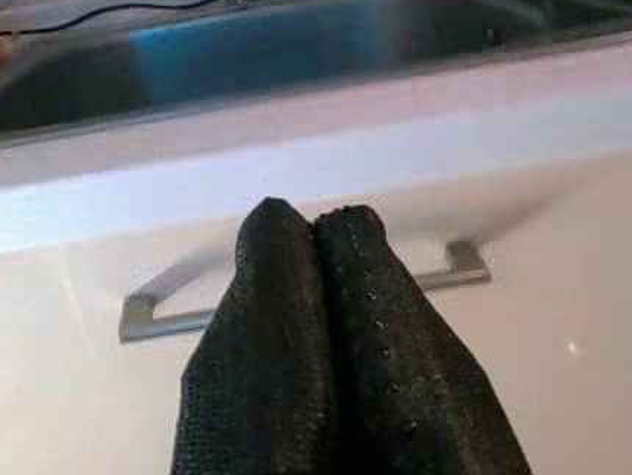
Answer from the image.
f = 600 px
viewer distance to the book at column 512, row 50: Not visible
